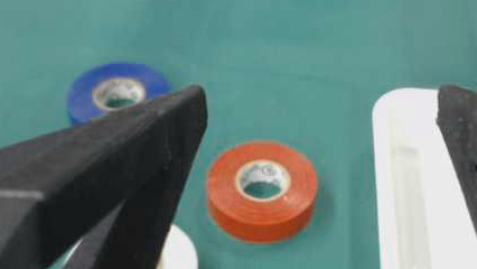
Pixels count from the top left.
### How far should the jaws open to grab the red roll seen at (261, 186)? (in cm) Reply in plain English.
The red roll seen at (261, 186) is roughly 6.9 centimetres across.

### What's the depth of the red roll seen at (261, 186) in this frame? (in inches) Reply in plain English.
From where the picture was taken, the red roll seen at (261, 186) is about 19.4 inches away.

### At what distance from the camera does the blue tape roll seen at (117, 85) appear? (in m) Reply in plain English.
In this image, the depth of the blue tape roll seen at (117, 85) is roughly 0.531 metres.

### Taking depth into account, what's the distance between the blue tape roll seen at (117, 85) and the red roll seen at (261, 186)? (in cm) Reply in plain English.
The distance separating the blue tape roll seen at (117, 85) and the red roll seen at (261, 186) is roughly 13.5 centimetres.

